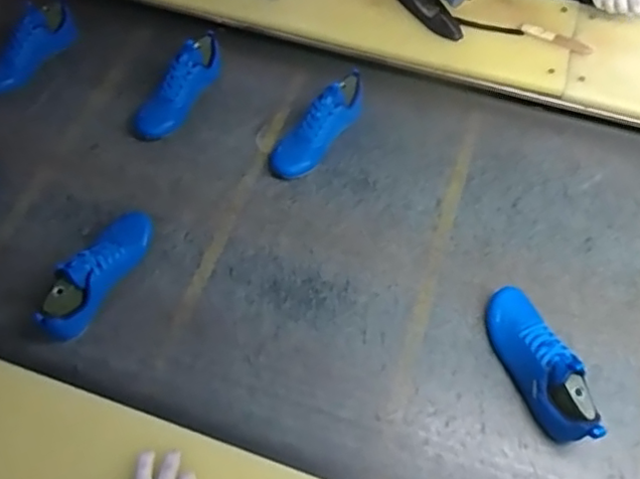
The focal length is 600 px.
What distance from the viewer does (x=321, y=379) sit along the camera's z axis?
2.896ft

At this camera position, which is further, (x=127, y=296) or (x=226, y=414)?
(x=127, y=296)

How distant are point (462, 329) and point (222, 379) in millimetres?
370

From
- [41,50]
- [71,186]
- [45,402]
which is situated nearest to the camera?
[45,402]

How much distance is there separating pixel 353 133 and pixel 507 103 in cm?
31.4

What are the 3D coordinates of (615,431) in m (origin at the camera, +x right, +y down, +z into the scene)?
(0.419, 0.272, 0.855)

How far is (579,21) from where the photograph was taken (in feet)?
4.013

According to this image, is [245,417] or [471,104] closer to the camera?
[245,417]

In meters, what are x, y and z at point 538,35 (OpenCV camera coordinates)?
(0.429, -0.399, 1.173)

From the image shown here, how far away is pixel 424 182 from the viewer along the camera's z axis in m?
1.056

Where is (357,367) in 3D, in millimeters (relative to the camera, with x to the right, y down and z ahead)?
(55, 189, 888)

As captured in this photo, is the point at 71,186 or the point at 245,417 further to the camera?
the point at 71,186

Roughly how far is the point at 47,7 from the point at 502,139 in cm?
92.2

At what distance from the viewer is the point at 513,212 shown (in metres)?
1.044

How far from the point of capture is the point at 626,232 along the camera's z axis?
39.99 inches

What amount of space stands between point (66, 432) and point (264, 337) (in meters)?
0.297

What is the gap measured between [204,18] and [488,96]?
0.602 m

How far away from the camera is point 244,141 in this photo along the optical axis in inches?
44.17

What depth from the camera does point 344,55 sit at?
1.201 meters

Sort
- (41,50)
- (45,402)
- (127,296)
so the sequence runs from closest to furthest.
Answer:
1. (45,402)
2. (127,296)
3. (41,50)

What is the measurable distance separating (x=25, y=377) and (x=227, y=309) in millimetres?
300

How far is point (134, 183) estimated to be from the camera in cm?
108.8

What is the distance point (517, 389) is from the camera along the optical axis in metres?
0.874
